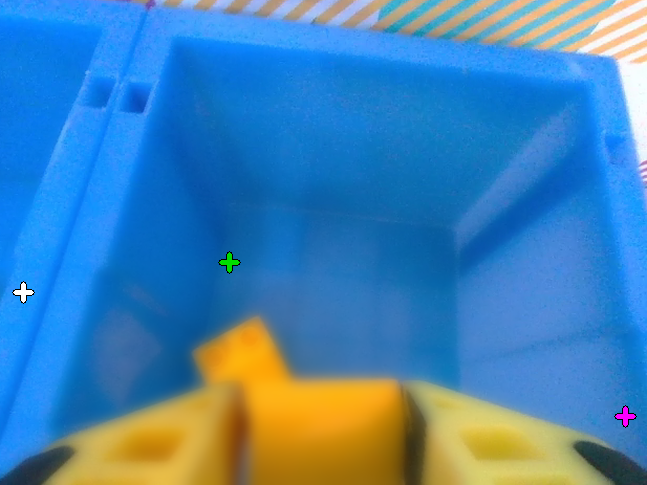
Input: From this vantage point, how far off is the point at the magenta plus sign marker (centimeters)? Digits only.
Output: 10
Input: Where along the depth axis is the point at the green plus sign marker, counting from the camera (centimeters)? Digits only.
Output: 21
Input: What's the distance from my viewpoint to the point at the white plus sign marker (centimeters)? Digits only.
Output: 9
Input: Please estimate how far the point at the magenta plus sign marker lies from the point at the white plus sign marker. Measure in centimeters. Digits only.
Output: 15
